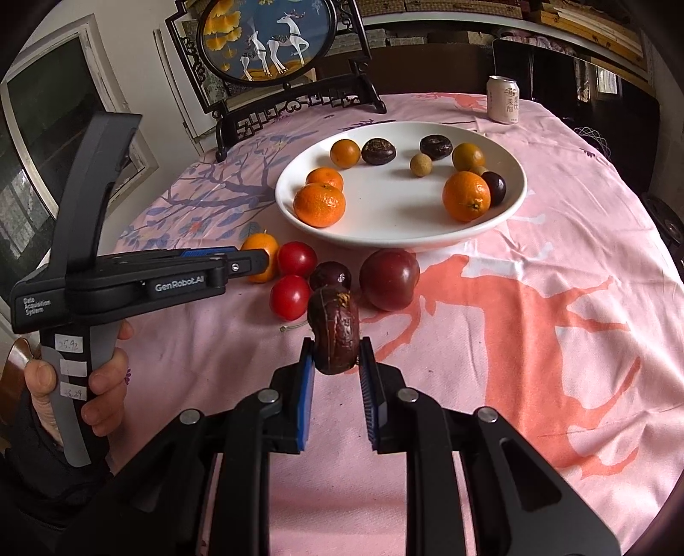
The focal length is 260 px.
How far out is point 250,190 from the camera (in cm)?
34.6

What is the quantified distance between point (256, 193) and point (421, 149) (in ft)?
0.730

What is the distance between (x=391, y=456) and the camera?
11.5 centimetres

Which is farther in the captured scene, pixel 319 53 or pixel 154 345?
pixel 319 53

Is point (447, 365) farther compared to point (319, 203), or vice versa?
point (319, 203)

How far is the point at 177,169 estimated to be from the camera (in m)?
1.187

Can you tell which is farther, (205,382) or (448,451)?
(205,382)

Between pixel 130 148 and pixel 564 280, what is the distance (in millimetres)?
1663

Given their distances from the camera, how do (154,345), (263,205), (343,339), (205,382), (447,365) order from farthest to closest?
1. (263,205)
2. (154,345)
3. (205,382)
4. (447,365)
5. (343,339)

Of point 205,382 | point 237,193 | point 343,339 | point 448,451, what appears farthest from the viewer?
point 237,193

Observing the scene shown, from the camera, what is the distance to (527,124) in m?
0.336

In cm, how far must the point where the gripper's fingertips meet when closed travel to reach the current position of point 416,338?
5.5

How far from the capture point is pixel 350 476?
0.367 feet

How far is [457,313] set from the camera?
0.160 metres

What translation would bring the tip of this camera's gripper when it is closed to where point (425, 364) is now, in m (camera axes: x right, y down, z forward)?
(0.051, 0.014, 0.016)

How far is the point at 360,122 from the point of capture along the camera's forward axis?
17.25 inches

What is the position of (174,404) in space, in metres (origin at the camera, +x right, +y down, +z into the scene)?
(-0.127, 0.097, 0.158)

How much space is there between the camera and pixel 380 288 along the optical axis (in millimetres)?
158

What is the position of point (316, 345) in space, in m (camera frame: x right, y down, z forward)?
(-0.009, 0.027, 0.106)

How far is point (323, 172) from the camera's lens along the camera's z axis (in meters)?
0.246

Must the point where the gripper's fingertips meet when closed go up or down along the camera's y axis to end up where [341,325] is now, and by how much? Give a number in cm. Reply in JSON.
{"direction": "up", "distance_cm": 1.9}

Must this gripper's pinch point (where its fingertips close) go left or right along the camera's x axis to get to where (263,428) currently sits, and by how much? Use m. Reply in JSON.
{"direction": "left", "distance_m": 0.022}

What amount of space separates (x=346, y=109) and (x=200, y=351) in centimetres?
58.9

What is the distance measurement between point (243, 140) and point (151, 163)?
977mm

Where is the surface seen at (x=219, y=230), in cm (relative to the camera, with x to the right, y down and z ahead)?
(-14.5, -6.0, 29.6)

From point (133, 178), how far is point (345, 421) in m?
1.545

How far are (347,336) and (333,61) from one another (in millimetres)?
1383
